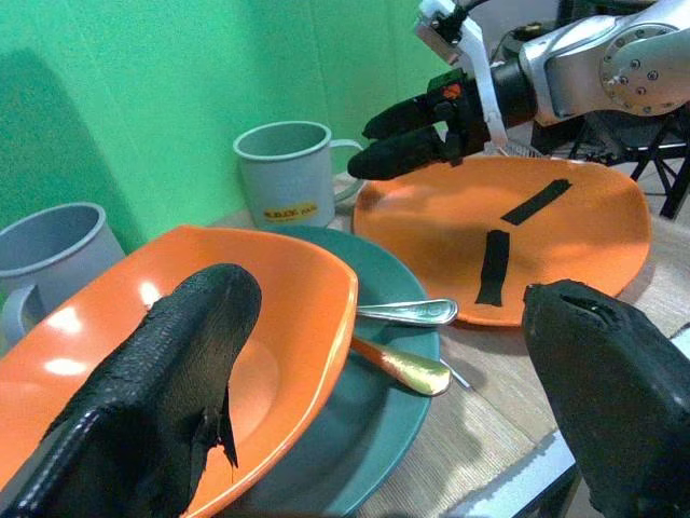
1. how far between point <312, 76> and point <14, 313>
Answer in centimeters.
31.2 cm
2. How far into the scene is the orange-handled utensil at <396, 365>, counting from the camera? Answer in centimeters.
22.8 cm
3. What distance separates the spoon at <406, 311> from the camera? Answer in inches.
10.1 in
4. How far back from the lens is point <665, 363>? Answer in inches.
2.5 in
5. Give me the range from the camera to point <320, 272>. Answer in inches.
10.0 in
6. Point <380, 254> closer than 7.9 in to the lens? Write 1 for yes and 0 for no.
0
